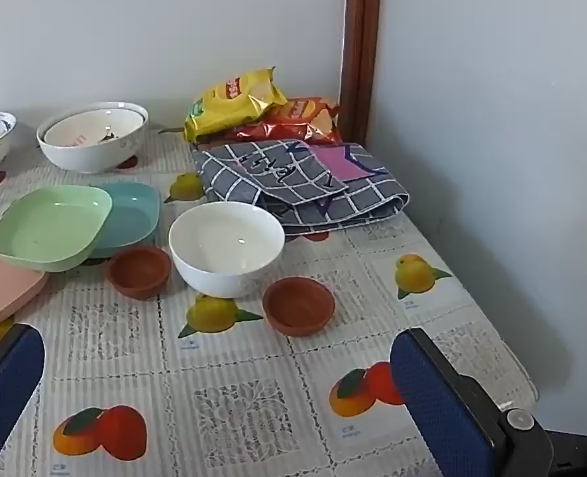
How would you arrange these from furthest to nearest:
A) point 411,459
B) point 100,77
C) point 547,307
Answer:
point 100,77
point 547,307
point 411,459

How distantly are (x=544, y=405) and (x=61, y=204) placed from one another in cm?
73.4

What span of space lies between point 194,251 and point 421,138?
0.474 meters

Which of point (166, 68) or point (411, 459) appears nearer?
point (411, 459)

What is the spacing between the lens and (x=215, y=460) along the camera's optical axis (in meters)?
0.294

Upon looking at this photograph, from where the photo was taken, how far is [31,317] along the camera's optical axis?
1.211 feet

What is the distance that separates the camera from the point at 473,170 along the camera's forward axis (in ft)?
1.962

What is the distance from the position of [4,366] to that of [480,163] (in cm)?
63.5

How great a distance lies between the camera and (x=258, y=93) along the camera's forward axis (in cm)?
64.2

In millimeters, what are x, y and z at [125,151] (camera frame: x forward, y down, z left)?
(585, -135, 258)

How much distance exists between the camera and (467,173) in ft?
2.006

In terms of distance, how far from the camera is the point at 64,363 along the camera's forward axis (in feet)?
1.103

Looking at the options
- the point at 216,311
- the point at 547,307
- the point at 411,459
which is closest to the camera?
the point at 411,459

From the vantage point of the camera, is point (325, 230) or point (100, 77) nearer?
point (325, 230)

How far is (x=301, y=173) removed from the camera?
1.932 ft

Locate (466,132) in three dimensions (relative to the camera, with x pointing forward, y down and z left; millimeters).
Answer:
(595, -160, -280)

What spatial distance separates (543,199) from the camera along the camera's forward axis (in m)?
0.473

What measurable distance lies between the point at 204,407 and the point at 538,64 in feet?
1.802

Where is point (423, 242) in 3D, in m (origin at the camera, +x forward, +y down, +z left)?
(0.540, 0.007, -0.178)

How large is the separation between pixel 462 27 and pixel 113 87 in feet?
2.073

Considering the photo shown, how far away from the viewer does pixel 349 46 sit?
0.785 m

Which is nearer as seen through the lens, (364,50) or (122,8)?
(122,8)

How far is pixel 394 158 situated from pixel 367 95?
0.154m
